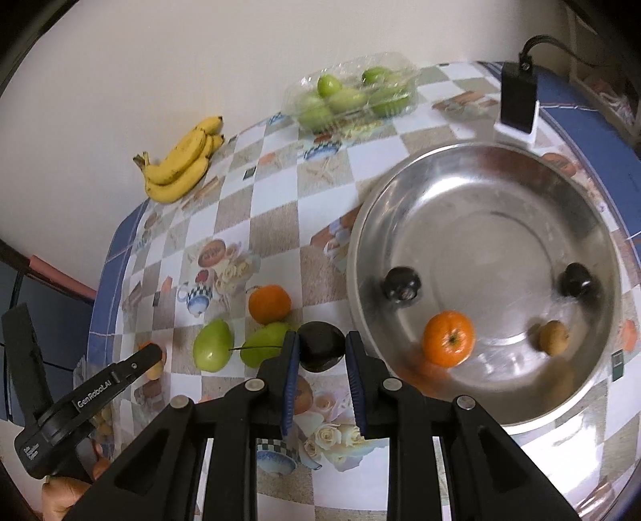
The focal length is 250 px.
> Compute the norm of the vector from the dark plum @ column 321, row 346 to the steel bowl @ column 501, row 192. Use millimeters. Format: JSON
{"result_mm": 205}
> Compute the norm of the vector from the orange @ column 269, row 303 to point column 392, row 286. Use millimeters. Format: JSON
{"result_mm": 97}
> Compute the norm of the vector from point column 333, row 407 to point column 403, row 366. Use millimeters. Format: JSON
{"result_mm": 66}
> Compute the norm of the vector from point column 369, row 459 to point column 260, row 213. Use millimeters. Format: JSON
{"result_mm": 278}
